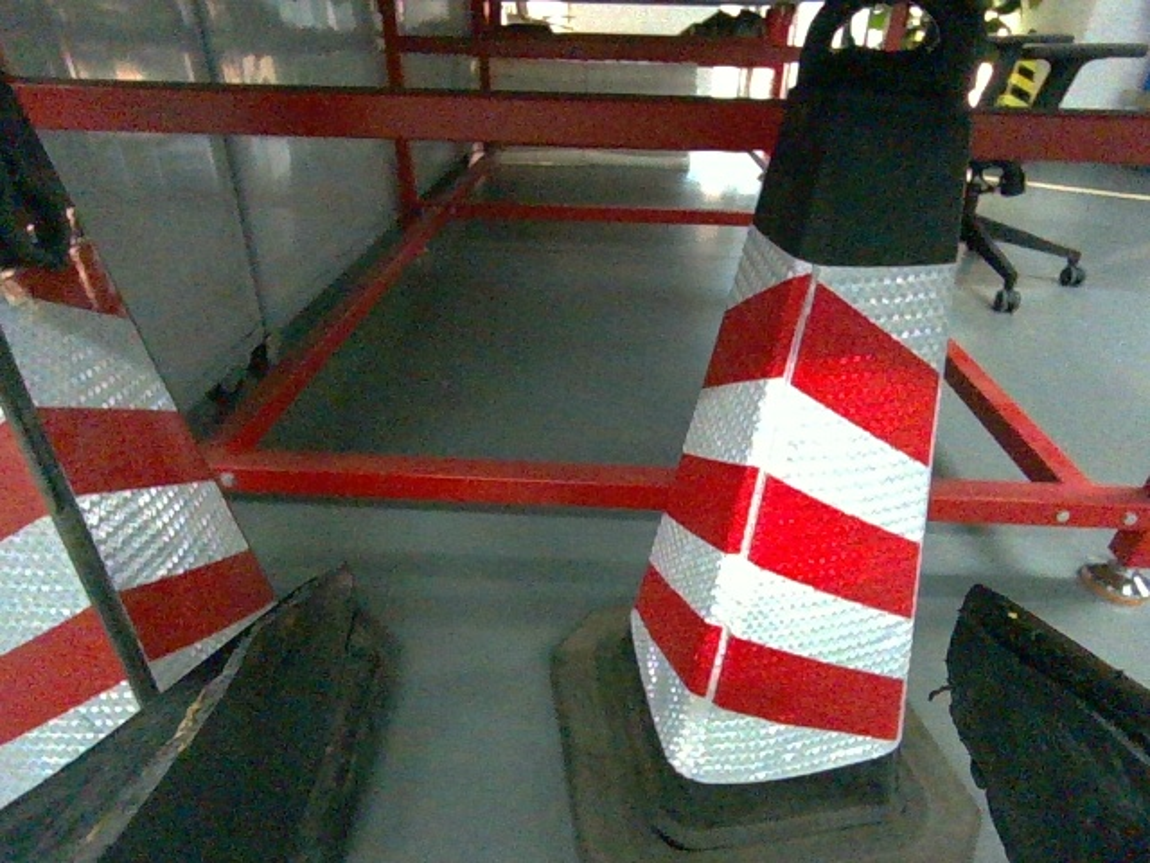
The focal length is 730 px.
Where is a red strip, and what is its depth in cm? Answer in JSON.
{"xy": [813, 543], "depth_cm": 50.9}
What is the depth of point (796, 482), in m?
0.49
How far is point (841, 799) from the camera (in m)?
0.63
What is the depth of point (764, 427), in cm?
47.3
